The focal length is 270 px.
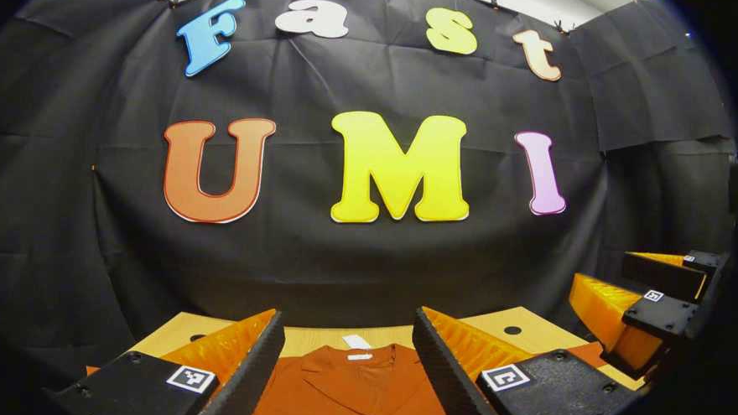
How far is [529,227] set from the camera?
2.170ft

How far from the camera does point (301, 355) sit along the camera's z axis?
510mm

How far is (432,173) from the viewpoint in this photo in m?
0.624

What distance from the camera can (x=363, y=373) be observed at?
0.430 m

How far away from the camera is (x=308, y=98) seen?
0.598 meters

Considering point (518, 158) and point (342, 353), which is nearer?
point (342, 353)

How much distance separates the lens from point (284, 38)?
0.586 m

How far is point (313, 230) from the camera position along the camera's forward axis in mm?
592

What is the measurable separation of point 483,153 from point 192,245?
0.792 m

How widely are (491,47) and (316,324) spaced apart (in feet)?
3.577

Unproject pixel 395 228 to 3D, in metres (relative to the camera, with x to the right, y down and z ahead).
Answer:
(0.061, 0.055, 0.613)

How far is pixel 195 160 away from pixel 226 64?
319 mm

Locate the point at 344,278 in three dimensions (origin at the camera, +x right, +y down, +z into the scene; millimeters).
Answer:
(-57, 191, 610)

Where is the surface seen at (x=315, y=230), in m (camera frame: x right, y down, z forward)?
(-0.119, 0.058, 0.592)

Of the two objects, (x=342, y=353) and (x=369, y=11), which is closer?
(x=342, y=353)

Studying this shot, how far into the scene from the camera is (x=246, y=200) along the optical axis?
576 mm

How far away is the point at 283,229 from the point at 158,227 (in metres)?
0.353

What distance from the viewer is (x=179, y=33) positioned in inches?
20.63

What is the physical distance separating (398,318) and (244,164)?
590 millimetres

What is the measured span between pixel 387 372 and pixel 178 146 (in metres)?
0.774

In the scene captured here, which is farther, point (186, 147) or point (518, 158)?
point (518, 158)
